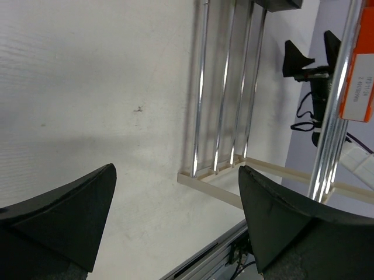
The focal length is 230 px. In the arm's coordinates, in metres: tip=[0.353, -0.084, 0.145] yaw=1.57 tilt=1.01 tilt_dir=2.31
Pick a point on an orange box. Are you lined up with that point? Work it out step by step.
Orange box: at (359, 75)
Going straight down, the gripper lands at: (82, 135)
Gap right in the image ≈ 0.172 m
Gap up in the image ≈ 0.060 m
Image right, in the arm's axes = (cos(yaw), sin(yaw)) = (cos(1.57), sin(1.57)) = (0.001, 1.000)
Image up, in the arm's axes = (-sin(yaw), cos(yaw)) = (-1.000, 0.001)
Move = gap right × image right + gap up × image up = 0.172 × (0.001, 1.000) + 0.060 × (-1.000, 0.001) = (-0.060, 0.172) m
Goal = tip + move = (0.353, -0.084) + (-0.060, 0.172) = (0.293, 0.088) m
Length of the move = √((-0.060)² + 0.172²) = 0.182 m
Lined up (within 0.02 m)? 0.182 ≥ 0.02, so no
